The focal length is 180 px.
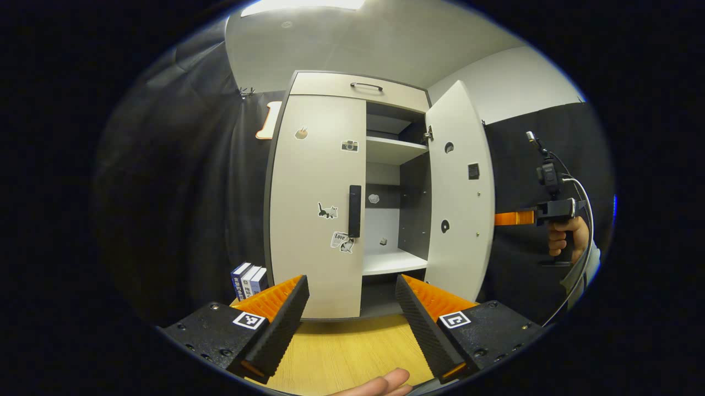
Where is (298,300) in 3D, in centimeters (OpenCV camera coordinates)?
(-4.1, 8.8, 11.2)

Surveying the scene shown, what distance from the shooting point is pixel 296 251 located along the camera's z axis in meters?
0.42

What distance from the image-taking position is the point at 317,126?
18.04 inches

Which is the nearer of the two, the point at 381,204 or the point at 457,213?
the point at 457,213

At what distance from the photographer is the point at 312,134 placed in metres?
0.45

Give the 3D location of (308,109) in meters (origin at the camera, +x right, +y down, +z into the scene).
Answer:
(-0.132, -0.313, 0.457)

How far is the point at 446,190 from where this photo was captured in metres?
0.47

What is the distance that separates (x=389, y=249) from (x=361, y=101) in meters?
0.72

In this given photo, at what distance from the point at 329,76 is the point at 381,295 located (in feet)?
3.41

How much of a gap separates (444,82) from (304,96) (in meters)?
2.56

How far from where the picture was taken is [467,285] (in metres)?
0.33

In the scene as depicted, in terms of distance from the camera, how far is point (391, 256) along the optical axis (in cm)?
66.5

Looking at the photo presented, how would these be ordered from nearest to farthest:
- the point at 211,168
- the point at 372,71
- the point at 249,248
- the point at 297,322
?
the point at 297,322, the point at 211,168, the point at 249,248, the point at 372,71

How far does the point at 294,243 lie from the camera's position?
42.5cm

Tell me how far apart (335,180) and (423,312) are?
16.19 inches

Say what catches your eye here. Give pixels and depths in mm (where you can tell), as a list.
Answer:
- bar handle (366, 86): 507 mm
- table (341, 352)
- shelves (394, 261): 583 mm
- black vertical handle (354, 211): 432 mm
- pale shoe cabinet (330, 91): 478 mm

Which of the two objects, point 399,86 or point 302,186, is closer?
point 302,186

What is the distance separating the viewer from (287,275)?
0.41 meters
